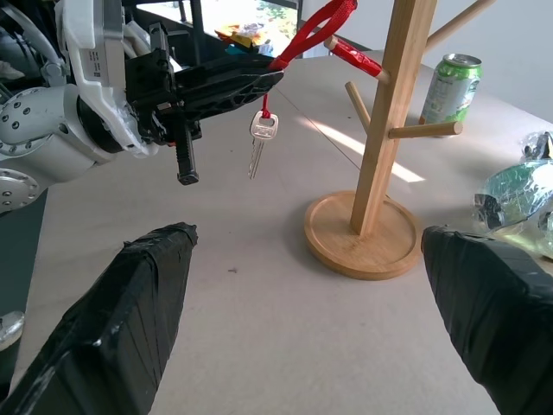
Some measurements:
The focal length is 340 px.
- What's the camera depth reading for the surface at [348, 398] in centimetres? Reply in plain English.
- In this image, the depth of the surface at [348, 398] is roughly 24.3 cm.
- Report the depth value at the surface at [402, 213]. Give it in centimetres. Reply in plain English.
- The surface at [402, 213] is at a depth of 37.7 cm.
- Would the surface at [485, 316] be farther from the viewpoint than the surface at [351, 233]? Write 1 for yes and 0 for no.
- 0
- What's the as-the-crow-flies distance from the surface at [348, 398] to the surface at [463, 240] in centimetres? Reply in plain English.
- A string stretched from the surface at [348, 398] to the surface at [463, 240] would measure 20.6 cm.
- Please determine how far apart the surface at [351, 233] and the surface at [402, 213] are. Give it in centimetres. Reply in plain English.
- The actual distance between the surface at [351, 233] and the surface at [402, 213] is close to 7.0 cm.
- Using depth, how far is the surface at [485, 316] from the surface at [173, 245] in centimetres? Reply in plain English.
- A string stretched from the surface at [485, 316] to the surface at [173, 245] would measure 7.2 cm.
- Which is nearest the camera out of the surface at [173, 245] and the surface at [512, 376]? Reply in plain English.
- Between the surface at [173, 245] and the surface at [512, 376], the lens is nearest to the surface at [512, 376].
